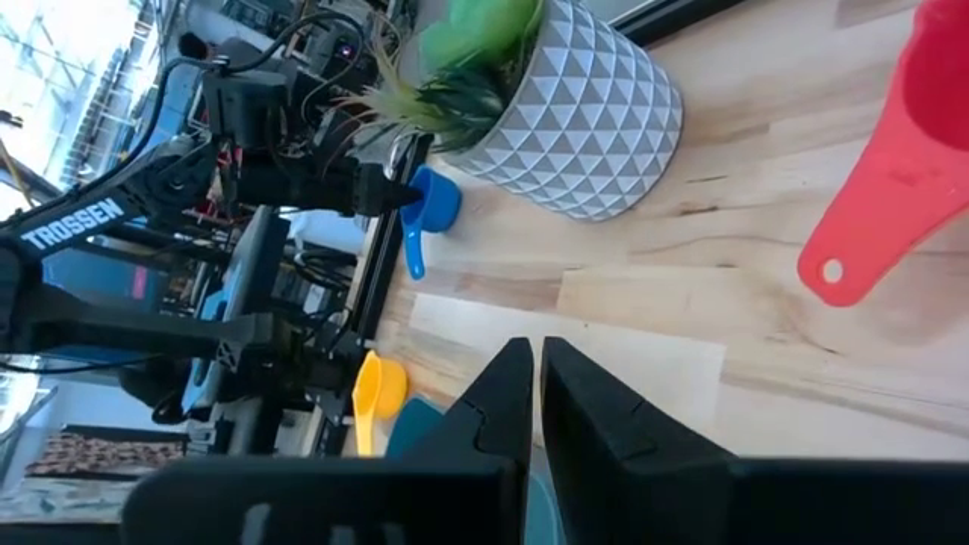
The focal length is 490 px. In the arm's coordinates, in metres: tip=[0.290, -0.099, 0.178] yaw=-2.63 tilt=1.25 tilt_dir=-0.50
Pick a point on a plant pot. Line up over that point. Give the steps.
Plant pot: at (577, 149)
Going straight down, the gripper lands at: (914, 462)
Gap right in the picture ≈ -0.072 m
Gap up in the picture ≈ 0.191 m
Picture right, in the arm's axes = (cos(yaw), sin(yaw)) = (cos(-2.63), sin(-2.63)) = (-0.872, -0.490)
Picture up, in the arm's axes = (-sin(yaw), cos(yaw)) = (0.490, -0.872)
Move = gap right × picture right + gap up × picture up = -0.072 × (-0.872, -0.490) + 0.191 × (0.490, -0.872) = (0.156, -0.131) m
Target = tip + move = (0.290, -0.099) + (0.156, -0.131) = (0.446, -0.230) m
Distance to move = √(0.156² + (-0.131)²) = 0.204 m
Already lined up (within 0.02 m)? 0.204 ≥ 0.02, so no
